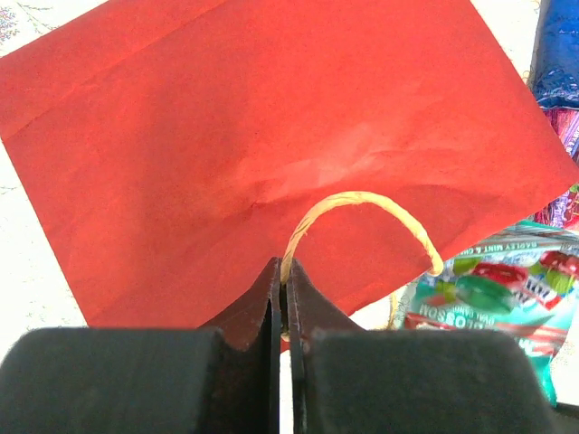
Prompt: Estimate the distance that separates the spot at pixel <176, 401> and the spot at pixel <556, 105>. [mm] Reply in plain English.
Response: Measured point to point, the spot at pixel <176, 401> and the spot at pixel <556, 105> are 452 mm apart.

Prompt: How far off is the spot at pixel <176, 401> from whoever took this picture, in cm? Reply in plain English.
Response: In this image, the depth of the spot at pixel <176, 401> is roughly 3.0 cm.

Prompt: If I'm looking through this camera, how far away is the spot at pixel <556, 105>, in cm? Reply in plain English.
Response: From the lens, the spot at pixel <556, 105> is about 35.6 cm away.

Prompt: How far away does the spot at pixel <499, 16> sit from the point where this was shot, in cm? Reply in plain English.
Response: The depth of the spot at pixel <499, 16> is 37.2 cm.

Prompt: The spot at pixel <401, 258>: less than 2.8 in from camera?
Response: no

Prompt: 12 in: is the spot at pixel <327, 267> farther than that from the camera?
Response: no

